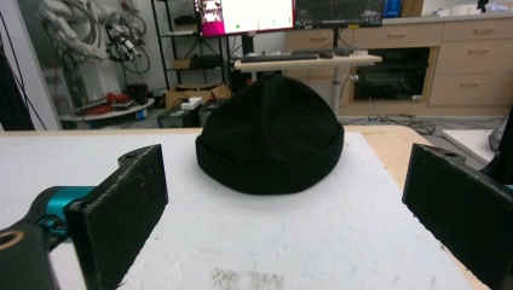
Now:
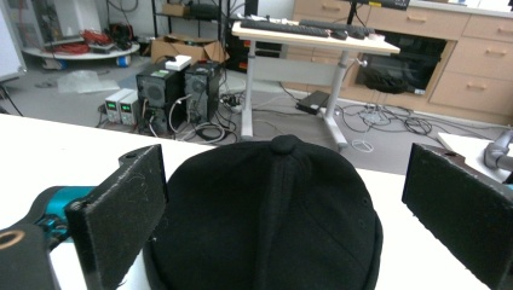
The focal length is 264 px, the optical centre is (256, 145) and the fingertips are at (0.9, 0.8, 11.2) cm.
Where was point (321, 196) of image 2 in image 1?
[298, 107]
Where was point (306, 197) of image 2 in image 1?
[289, 106]
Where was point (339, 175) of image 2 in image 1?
[308, 94]
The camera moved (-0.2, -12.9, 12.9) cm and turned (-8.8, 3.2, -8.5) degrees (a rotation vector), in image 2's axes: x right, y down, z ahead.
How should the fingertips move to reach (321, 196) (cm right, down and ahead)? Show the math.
Match in image 1: (298, 107)
Lens distortion: small
With the camera's turn undone = (298, 107) rotated by (8.8, -3.2, 8.5) degrees = (292, 71)
Disparity in y = 71 − 196 = -125 px
Pixels from centre = 71 − 145 = -74 px
Depth = (focal length × move down − pixels from centre × move ahead) / disparity = (264 × (-12.9) − (-74) × 12.9) / (-125) = (-3405.6 − (-954.6)) / (-125) = -2451 / (-125) = 19.6 cm
Right of the camera = (x − centre x) × depth / focal length = (321 − 256) × 19.6 / 264 = 4.8 cm
Down from the camera = (y − centre y) × depth / focal length = (196 − 145) × 19.6 / 264 = 3.8 cm
From the fingertips = (right, down, depth) − fingertips = (4.8, 3.8, 19.6) − (0.9, 0.8, 11.2) = (3.9, 3.0, 8.4) cm
Would closing now pinch that exact spot? no
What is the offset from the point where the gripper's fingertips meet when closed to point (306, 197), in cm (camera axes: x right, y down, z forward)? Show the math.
Match in image 1: (289, 106)
Lens distortion: small
With the camera's turn undone = (289, 106) rotated by (8.8, -3.2, 8.5) degrees = (284, 68)
Disparity in y = 68 − 197 = -129 px
Pixels from centre = 68 − 145 = -77 px
Depth = (focal length × move down − pixels from centre × move ahead) / disparity = (264 × (-12.9) − (-77) × 12.9) / (-129) = (-3405.6 − (-993.3)) / (-129) = -2412.3 / (-129) = 18.7 cm
Right of the camera = (x − centre x) × depth / focal length = (306 − 256) × 18.7 / 264 = 3.5 cm
Down from the camera = (y − centre y) × depth / focal length = (197 − 145) × 18.7 / 264 = 3.7 cm
From the fingertips = (right, down, depth) − fingertips = (3.5, 3.7, 18.7) − (0.9, 0.8, 11.2) = (2.6, 2.9, 7.5) cm
Would closing now pinch that exact spot? no
